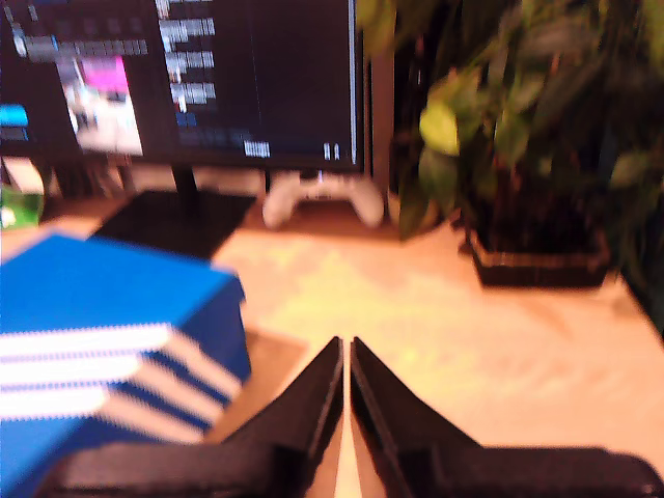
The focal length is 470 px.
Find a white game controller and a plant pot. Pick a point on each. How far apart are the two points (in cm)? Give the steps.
White game controller: at (356, 194), depth ≈ 61.0 cm
Plant pot: at (540, 259), depth ≈ 45.8 cm
Gap in the image plane ≈ 19.0 cm
Depth gap = 61.0 - 45.8 = 15.2 cm
Distance = sqrt(gap in the image plane^2 + depth gap^2) = sqrt(19.0^2 + 15.2^2) = 24.3 cm
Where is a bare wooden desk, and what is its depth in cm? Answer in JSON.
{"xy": [498, 343], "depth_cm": 42.5}
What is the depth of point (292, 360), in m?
0.42
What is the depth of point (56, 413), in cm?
24.7
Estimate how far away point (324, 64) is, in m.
0.43
